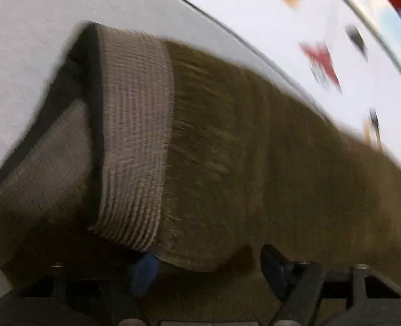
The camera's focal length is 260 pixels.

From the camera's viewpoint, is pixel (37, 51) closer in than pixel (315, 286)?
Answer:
No
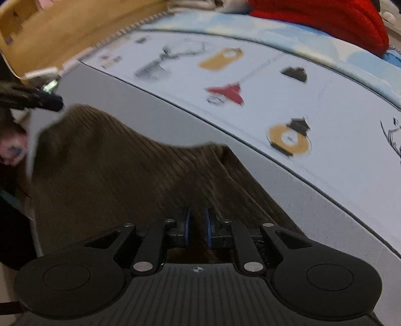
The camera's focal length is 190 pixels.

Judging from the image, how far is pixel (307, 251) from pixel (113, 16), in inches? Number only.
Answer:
48.9
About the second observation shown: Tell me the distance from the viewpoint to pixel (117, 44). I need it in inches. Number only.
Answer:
30.7
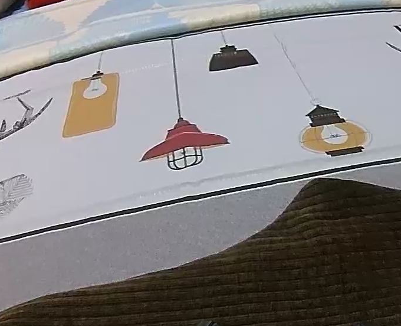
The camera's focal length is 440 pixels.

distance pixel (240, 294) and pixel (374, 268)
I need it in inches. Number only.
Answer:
3.4
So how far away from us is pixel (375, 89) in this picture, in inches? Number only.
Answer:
17.4
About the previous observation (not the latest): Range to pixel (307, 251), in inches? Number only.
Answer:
2.4
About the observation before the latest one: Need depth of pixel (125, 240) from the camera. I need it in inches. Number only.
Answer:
2.9
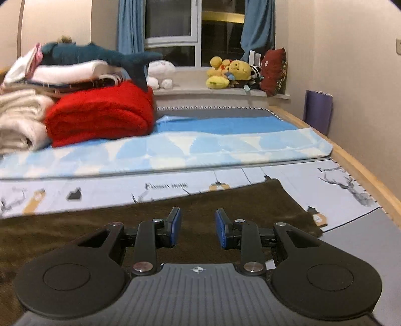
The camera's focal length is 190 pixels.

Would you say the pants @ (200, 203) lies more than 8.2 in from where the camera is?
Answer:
Yes
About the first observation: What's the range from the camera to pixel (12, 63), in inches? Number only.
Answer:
6.0
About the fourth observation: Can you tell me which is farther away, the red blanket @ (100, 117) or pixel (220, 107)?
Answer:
pixel (220, 107)
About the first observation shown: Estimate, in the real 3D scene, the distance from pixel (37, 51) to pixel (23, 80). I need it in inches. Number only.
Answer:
1.0
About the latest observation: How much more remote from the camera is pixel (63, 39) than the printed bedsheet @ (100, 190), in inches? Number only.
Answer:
11.5
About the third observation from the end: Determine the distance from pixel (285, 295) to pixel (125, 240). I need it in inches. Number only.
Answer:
2.6
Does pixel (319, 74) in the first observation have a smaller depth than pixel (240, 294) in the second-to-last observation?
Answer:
No
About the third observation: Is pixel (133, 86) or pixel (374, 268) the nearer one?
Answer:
pixel (374, 268)
